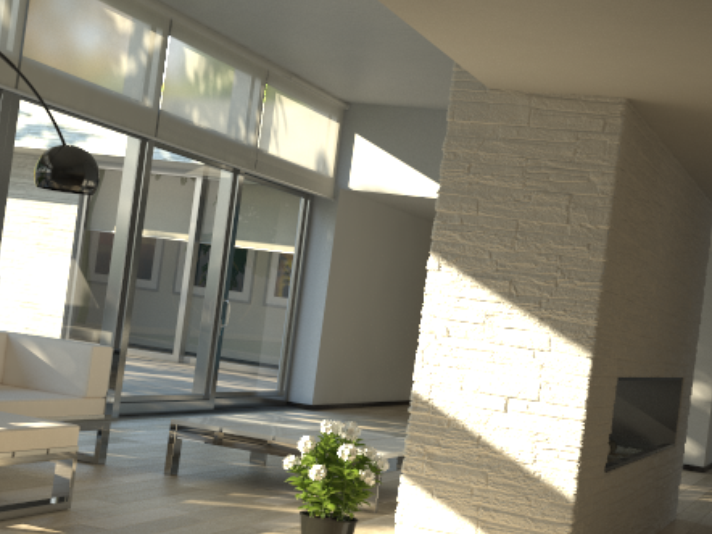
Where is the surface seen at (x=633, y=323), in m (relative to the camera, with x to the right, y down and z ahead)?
(1.23, 0.25, 6.37)

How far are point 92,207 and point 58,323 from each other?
857mm

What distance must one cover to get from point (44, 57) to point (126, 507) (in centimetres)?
361

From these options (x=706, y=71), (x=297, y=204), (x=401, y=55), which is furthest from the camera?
(x=297, y=204)

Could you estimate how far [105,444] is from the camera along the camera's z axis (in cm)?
781

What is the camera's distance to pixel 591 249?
5.50 m

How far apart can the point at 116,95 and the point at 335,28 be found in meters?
1.72

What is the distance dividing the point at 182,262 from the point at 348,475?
19.5 ft

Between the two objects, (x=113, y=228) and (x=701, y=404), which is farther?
(x=701, y=404)

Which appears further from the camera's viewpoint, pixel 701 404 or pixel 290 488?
pixel 701 404

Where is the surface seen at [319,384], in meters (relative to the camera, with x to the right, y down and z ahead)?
(-0.36, 1.17, 14.17)

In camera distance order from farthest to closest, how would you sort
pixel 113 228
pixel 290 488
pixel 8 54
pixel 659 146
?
pixel 113 228 > pixel 8 54 > pixel 290 488 > pixel 659 146

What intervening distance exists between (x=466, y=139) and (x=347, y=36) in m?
5.20

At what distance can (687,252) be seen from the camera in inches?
312

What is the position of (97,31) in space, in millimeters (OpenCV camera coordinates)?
(-1735, -1577, 9521)

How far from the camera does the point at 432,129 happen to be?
13832 millimetres

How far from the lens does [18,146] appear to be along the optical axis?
8907 millimetres

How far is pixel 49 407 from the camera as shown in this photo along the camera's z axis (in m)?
7.21

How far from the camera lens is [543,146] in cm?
559

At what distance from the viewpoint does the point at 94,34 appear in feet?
31.1

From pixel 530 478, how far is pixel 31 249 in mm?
4683

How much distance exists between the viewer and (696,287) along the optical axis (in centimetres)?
864

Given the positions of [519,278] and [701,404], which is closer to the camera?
[519,278]
